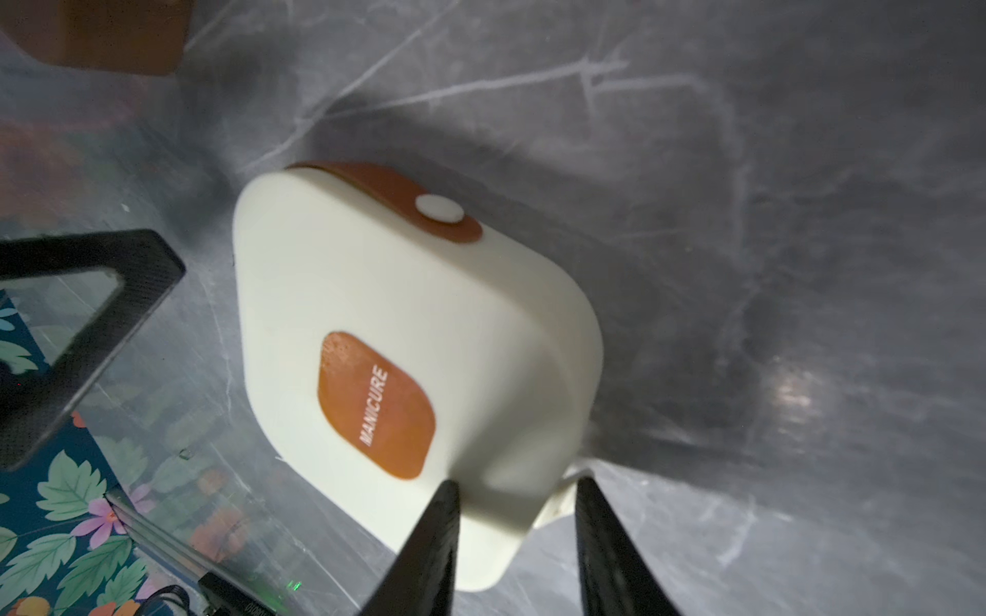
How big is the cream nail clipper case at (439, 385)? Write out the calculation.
Real size: about 10.2 cm
Opposite edges: (234, 261), (570, 465)
Size in pixels = sqrt((570 - 234)^2 + (465 - 261)^2) = 393 px
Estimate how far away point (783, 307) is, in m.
0.072
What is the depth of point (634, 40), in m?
0.067
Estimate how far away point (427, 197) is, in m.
0.085
